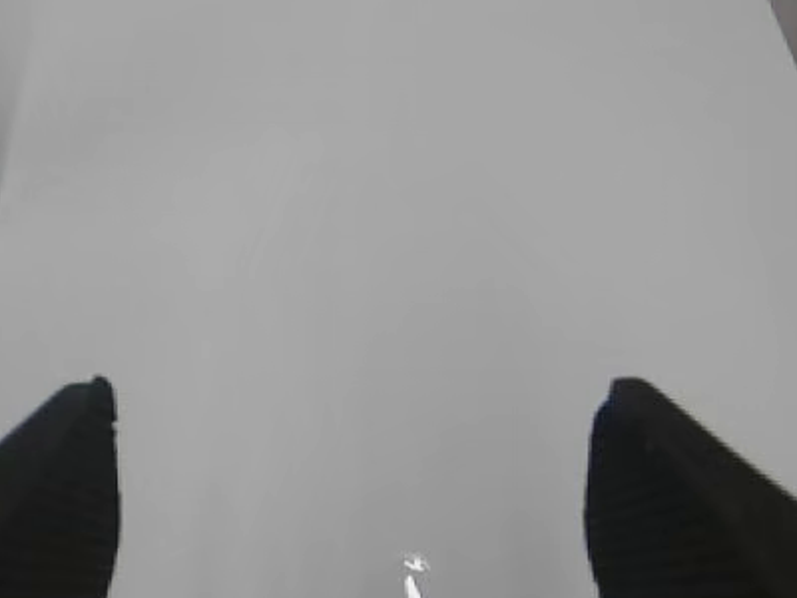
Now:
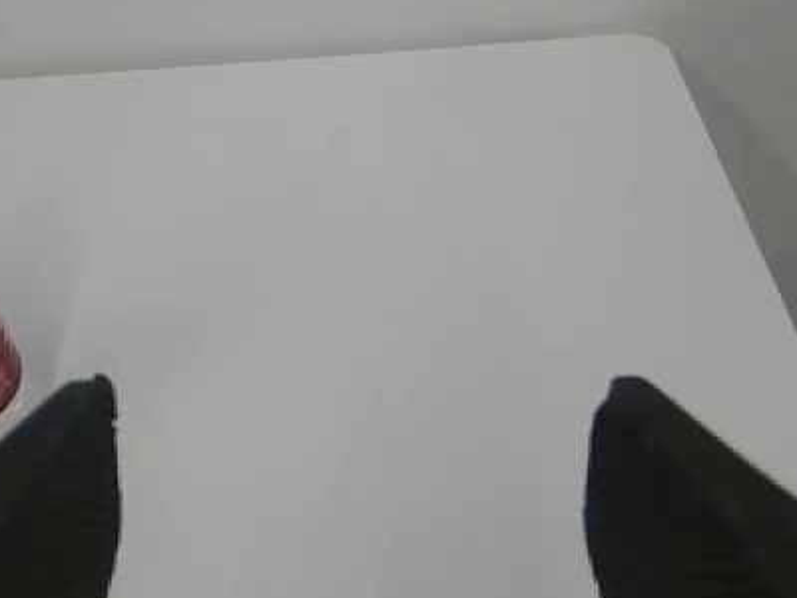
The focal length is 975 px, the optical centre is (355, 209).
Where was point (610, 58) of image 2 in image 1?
out of view
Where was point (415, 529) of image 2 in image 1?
[395, 306]
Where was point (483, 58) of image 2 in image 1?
out of view
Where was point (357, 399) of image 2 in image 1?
[334, 177]
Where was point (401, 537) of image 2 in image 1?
[380, 314]
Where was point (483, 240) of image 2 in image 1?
[472, 10]
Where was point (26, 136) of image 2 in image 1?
out of view
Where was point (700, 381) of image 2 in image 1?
[702, 155]
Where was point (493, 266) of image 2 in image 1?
[482, 37]
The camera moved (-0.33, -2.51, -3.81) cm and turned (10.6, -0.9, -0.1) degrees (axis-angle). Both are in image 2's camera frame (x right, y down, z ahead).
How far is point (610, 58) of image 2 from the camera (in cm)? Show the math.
Same point in image 1: out of view, so can't triangulate
Depth by eye ≈ 66.7 cm
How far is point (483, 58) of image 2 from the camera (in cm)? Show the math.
Same point in image 1: out of view, so can't triangulate
Depth by eye ≈ 67.7 cm
